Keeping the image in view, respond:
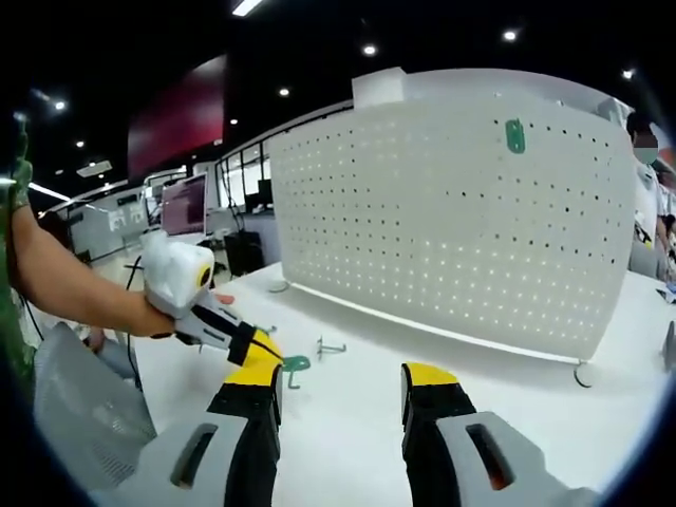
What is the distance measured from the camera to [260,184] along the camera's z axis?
8.931ft

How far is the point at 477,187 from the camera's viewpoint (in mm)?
242

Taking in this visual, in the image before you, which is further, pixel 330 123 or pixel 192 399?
pixel 330 123

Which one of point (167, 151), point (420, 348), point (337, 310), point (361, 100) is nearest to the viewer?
point (420, 348)

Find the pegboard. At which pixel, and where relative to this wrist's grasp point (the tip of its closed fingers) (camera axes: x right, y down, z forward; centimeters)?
(453,223), offset (14.5, -10.8, 15.3)

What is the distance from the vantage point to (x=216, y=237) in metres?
4.188

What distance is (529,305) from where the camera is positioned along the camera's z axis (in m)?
0.232

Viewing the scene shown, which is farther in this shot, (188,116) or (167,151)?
(167,151)

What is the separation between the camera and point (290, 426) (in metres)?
0.200

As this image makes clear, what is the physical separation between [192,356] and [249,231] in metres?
2.501

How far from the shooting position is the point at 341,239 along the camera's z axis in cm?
41.6

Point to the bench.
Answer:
(338,423)

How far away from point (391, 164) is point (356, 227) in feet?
0.419

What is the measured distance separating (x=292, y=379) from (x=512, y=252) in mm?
346

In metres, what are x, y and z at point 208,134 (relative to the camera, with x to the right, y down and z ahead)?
(-0.404, -0.386, 0.510)

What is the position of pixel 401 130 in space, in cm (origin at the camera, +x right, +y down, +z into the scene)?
(8.9, -19.3, 27.9)

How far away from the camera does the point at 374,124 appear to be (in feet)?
0.986

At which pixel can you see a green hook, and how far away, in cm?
[296,365], 24.2 cm

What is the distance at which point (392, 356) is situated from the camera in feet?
1.010

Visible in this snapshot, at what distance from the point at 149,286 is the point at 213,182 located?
6.622 m

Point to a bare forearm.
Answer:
(75, 285)
